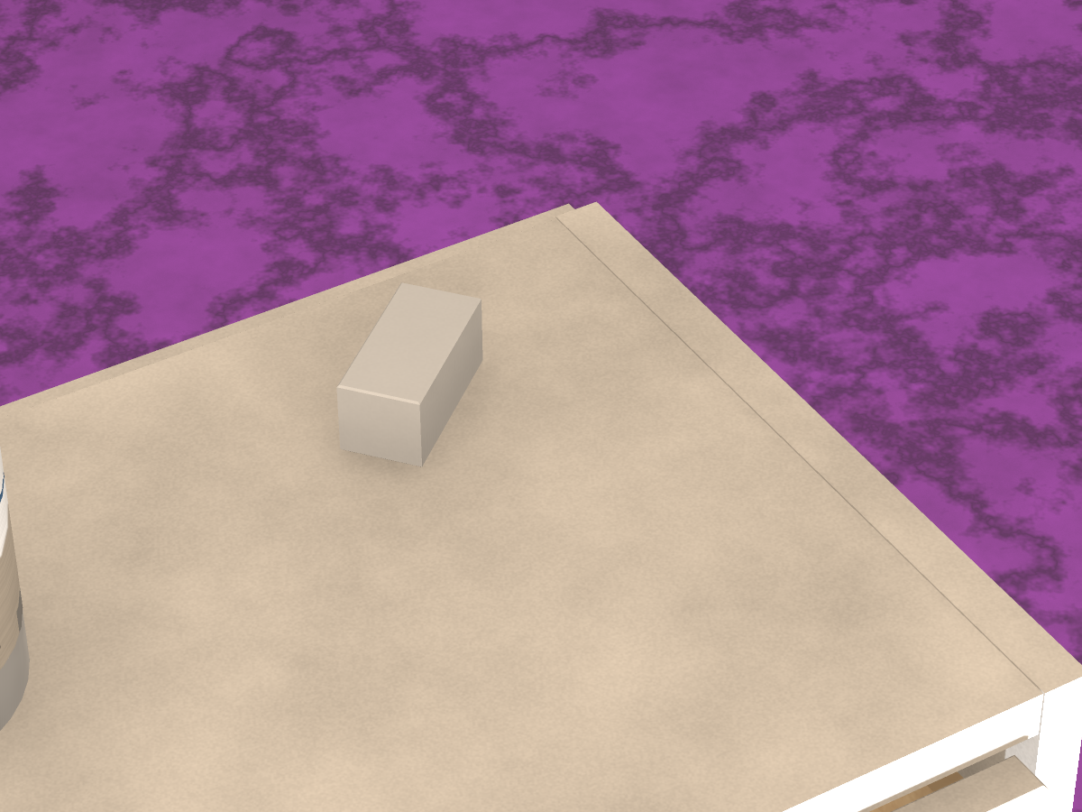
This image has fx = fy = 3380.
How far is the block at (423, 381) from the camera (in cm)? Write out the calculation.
Actual span ~ 2.6 cm
Endpoints: (362, 346), (458, 401)
Span in pixels = sqrt((458 - 362)**2 + (401 - 346)**2) = 111 px
Depth = focal length * actual span / span in pixels = 3380 * 2.6 / 111 = 79.2 cm
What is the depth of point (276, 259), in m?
2.879
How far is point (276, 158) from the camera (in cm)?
299.5
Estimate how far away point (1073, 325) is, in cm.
280.1
